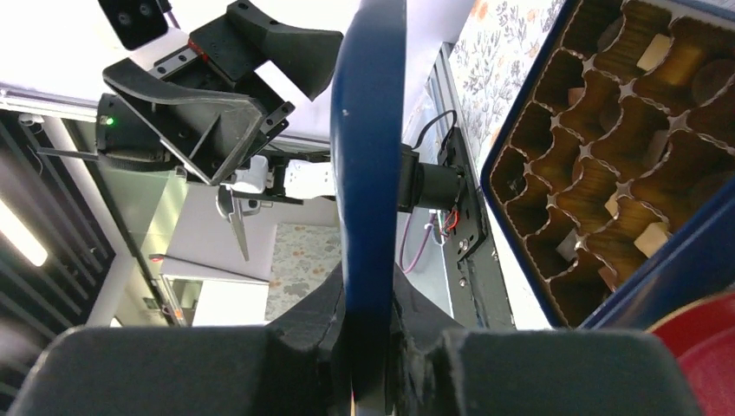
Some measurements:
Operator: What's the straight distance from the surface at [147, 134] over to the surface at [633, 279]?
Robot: around 14.7 inches
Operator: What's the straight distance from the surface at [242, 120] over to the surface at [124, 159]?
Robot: around 6.9 inches
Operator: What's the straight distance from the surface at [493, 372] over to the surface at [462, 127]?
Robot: around 22.0 inches
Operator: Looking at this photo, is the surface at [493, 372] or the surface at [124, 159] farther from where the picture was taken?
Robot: the surface at [124, 159]
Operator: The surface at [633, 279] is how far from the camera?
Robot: around 7.5 inches
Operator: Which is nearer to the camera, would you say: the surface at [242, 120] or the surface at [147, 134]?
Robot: the surface at [242, 120]
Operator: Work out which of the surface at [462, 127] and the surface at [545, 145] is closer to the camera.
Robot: the surface at [545, 145]
